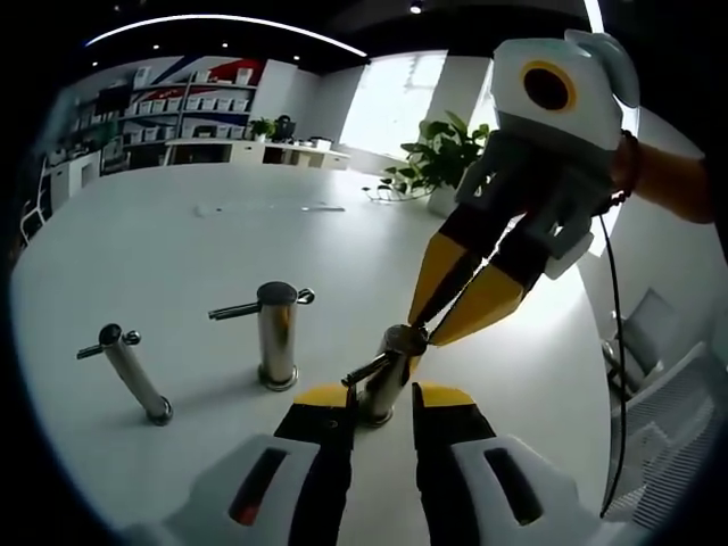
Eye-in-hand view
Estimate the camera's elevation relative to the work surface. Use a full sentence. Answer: The lens's height over the work surface is 13.4 cm.
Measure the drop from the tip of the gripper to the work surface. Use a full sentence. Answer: The fingertips are 3.2 cm off the work surface.
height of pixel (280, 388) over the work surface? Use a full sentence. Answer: Relative to the work surface, the height of pixel (280, 388) is 0.0 cm.
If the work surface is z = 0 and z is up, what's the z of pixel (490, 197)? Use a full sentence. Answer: Measured up from the work surface, pixel (490, 197) is at 13.3 cm.
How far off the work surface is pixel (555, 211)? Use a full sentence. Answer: Pixel (555, 211) is 14.3 cm above the work surface.
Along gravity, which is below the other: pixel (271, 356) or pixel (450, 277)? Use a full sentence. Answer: Of pixel (271, 356) and pixel (450, 277), pixel (271, 356) is lower.
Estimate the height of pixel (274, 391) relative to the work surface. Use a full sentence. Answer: Measured up from the work surface, pixel (274, 391) is at 0.0 cm.
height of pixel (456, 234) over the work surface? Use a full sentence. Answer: Pixel (456, 234) is 10.9 cm above the work surface.
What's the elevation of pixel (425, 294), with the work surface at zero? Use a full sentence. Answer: Pixel (425, 294) is 8.0 cm above the work surface.
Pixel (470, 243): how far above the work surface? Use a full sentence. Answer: Relative to the work surface, the height of pixel (470, 243) is 10.8 cm.
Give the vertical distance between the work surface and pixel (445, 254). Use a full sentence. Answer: Relative to the work surface, the height of pixel (445, 254) is 9.9 cm.
